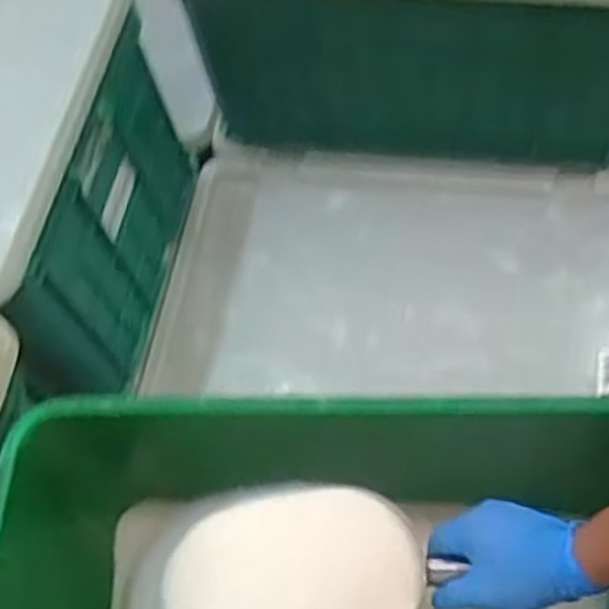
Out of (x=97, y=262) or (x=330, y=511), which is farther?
(x=97, y=262)

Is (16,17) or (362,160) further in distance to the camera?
(362,160)

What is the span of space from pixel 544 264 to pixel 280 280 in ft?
1.14

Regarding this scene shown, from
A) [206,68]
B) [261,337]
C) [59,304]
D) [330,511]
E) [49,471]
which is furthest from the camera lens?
[206,68]

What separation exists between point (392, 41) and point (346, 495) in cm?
60.0

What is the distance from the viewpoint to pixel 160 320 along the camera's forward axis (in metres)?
1.13

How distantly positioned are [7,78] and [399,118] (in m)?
0.47

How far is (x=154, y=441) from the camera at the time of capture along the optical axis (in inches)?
30.02

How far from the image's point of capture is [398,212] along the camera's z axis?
112.2cm

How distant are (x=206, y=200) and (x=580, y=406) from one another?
2.225 ft

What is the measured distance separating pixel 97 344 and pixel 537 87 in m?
0.61

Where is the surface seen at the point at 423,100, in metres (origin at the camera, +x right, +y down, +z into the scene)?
(0.158, -0.261, 1.099)

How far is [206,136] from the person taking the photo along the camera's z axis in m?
1.26

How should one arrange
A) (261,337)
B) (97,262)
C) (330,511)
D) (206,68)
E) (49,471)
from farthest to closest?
(206,68), (261,337), (97,262), (49,471), (330,511)

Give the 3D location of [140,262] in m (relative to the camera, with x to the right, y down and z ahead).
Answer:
(-0.196, -0.048, 1.076)

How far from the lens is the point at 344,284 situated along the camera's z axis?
42.81 inches

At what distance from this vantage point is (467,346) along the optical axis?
3.480 feet

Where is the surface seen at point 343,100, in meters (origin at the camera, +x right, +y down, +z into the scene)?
(0.056, -0.265, 1.130)

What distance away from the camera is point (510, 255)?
109.5 cm

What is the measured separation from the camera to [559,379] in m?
1.04

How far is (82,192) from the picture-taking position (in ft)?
3.01

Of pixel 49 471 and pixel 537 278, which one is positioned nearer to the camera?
pixel 49 471

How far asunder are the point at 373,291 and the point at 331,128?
0.24 m
